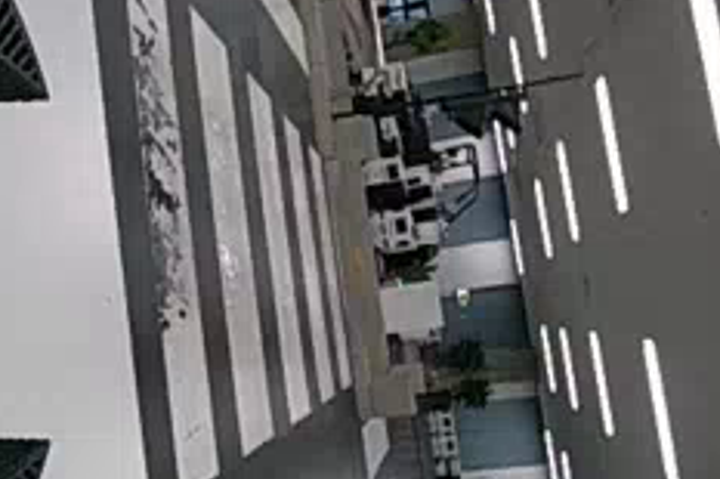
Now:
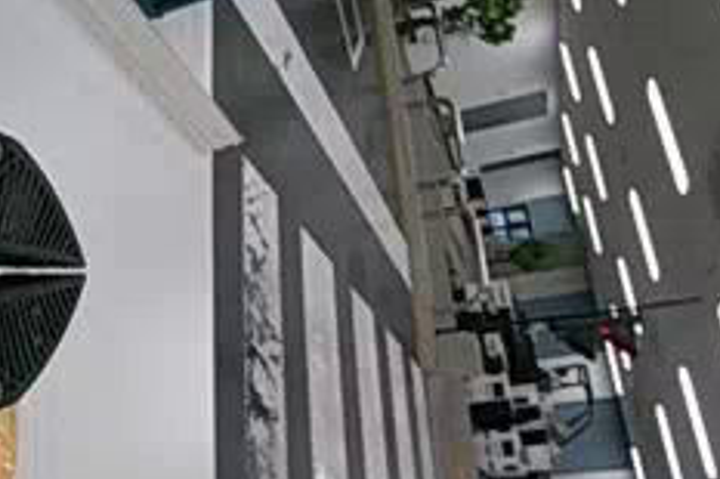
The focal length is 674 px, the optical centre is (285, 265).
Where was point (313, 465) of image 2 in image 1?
[218, 247]
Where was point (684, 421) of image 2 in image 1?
[557, 193]
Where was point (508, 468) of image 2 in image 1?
[400, 243]
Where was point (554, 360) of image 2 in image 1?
[446, 141]
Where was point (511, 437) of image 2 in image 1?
[404, 215]
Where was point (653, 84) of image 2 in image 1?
out of view
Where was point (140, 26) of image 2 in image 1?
out of view
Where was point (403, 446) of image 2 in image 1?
[303, 228]
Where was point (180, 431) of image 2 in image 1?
[77, 178]
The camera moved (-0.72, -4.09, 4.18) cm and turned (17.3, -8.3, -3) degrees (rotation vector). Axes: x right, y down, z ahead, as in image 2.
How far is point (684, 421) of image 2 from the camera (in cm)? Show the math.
In image 1: (557, 193)
Lens distortion: small
Corrected for the turn = (557, 193) rotated by (-17.3, 8.3, 3) degrees = (683, 420)
Parallax in x = 683 − 684 = -1 px, too small to triangulate
Depth ≈ 796.3 cm
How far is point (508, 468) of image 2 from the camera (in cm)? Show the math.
In image 1: (400, 243)
Lens distortion: small
Corrected for the turn = (400, 243) rotated by (-17.3, 8.3, 3) degrees = (507, 464)
Parallax in y = 464 − 468 = -4 px, too small to triangulate
Depth ≈ 838.5 cm
